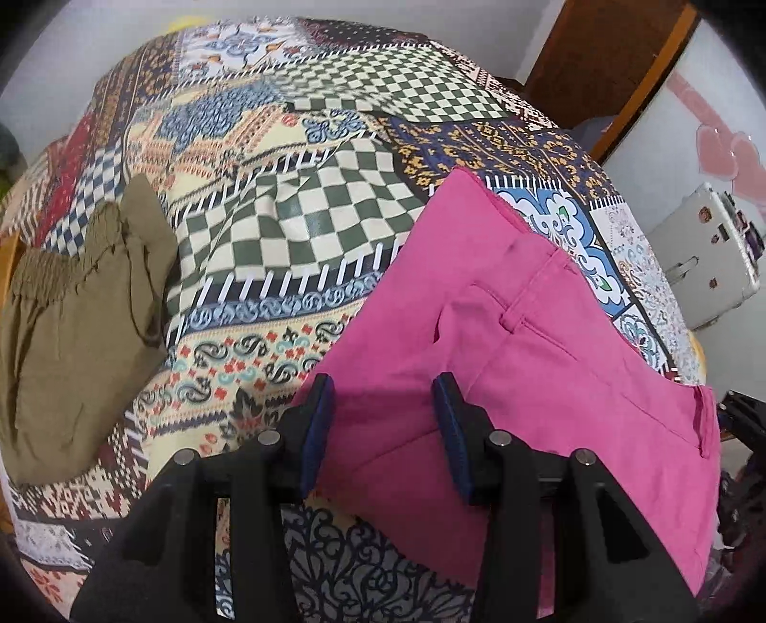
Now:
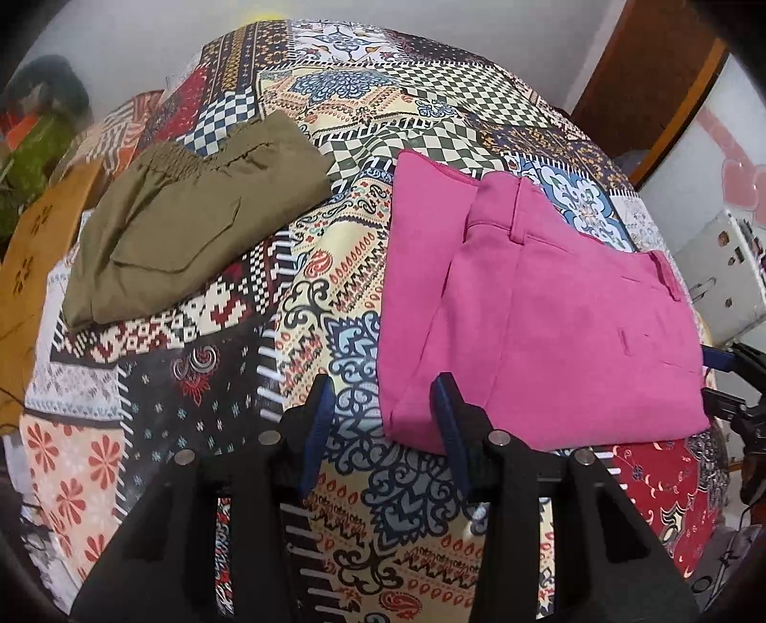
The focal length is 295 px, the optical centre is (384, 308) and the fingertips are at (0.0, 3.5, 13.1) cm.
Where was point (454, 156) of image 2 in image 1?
[348, 219]
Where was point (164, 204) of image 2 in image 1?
[42, 343]
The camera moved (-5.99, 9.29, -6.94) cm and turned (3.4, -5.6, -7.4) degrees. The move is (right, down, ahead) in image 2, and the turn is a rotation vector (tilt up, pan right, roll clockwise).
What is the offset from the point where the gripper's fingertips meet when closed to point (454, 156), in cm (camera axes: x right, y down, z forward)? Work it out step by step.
Same point in image 1: (348, 219)
Lens distortion: too large to triangulate
Estimated depth ≈ 23.3 cm
Right of the camera ≈ 6.2 cm
Down from the camera ≈ -13.6 cm
From the fingertips = (right, down, depth) − fingertips = (6.2, -13.6, 23.3) − (0.0, 3.5, 13.1) = (6.2, -17.1, 10.2) cm
Would closing now pinch that exact spot? no
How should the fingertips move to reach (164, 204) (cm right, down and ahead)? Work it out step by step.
Same point in image 1: (42, 343)
Lens distortion: too large to triangulate
Estimated depth ≈ 18.9 cm
Right of the camera ≈ -18.9 cm
Down from the camera ≈ -8.9 cm
From the fingertips = (right, down, depth) − fingertips = (-18.9, -8.9, 18.9) − (0.0, 3.5, 13.1) = (-18.9, -12.4, 5.8) cm
Would closing now pinch that exact spot? no
